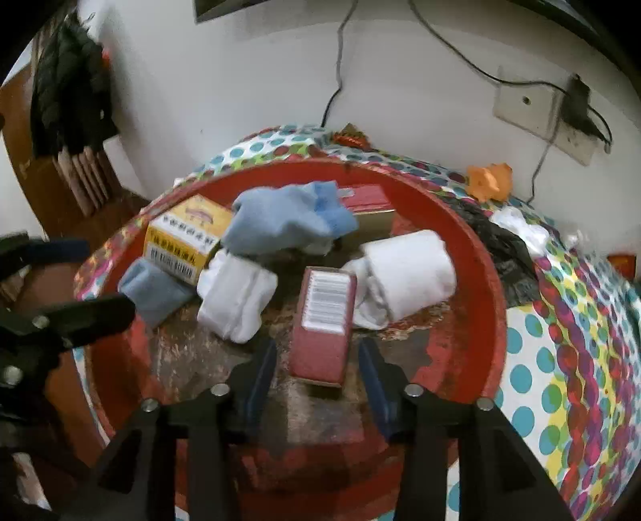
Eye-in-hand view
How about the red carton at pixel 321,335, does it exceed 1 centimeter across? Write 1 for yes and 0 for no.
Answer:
1
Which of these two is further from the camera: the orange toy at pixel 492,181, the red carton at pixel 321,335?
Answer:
It's the orange toy.
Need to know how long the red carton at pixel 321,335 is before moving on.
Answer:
I make the red carton at pixel 321,335 about 6.3 centimeters.
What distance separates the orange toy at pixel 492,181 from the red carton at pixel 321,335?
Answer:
28.6 centimeters or so.
